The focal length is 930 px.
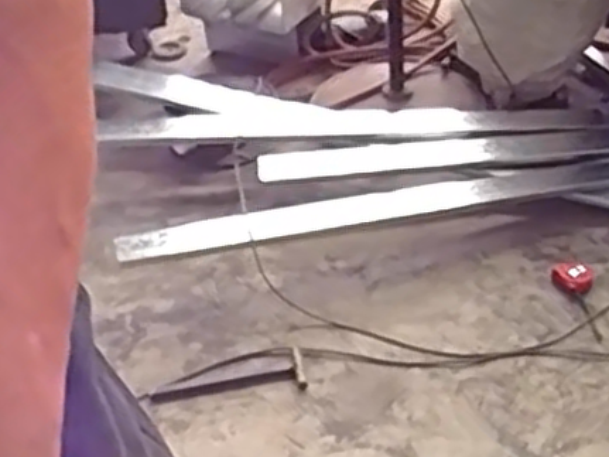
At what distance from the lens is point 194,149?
2176 millimetres

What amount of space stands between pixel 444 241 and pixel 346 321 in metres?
0.30

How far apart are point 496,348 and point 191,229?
2.107ft

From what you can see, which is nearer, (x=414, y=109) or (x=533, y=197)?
(x=533, y=197)

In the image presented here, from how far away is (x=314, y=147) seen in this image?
2113 millimetres

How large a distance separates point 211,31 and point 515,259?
3.836ft

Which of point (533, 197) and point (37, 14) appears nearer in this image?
point (37, 14)

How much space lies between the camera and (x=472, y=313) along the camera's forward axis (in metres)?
1.76

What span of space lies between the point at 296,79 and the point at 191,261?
769 mm

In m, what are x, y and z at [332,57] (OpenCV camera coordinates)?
(0.081, -0.442, 2.502)

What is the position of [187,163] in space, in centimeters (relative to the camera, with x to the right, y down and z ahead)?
(-25.7, -14.1, 217.3)

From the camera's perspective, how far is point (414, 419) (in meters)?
1.56

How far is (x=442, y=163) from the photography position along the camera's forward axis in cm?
210.3

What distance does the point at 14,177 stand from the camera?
0.38m

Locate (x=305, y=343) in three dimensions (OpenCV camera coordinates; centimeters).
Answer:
(0.4, 21.4, 173.7)

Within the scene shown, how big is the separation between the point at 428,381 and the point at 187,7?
1.26m

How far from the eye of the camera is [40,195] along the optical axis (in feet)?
1.29

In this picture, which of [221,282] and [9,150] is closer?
[9,150]

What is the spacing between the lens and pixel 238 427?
158.4 cm

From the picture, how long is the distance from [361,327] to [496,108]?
75.7 centimetres

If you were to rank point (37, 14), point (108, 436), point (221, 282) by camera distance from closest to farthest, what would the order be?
point (37, 14)
point (108, 436)
point (221, 282)

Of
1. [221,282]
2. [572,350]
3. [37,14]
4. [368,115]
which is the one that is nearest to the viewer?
[37,14]

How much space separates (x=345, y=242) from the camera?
1941 millimetres
